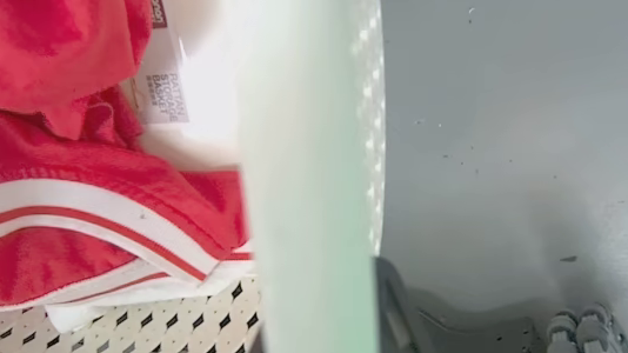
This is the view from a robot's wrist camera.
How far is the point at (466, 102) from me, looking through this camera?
43.3 cm.
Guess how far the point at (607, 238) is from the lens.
43.8 cm.
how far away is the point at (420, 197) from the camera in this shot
47.0 cm.
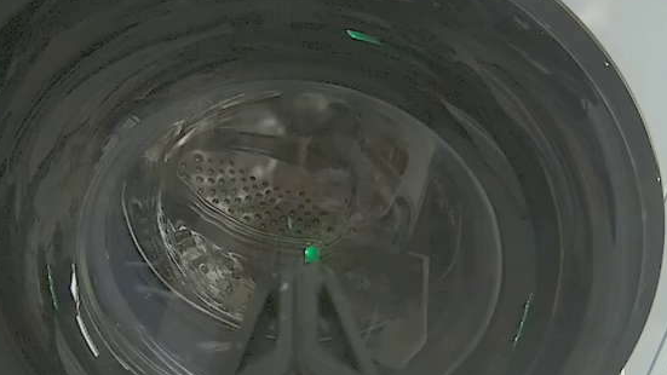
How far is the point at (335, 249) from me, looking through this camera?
46.3 cm.
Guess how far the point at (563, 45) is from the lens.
32.3 cm.
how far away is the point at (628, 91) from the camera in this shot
33.7 cm.
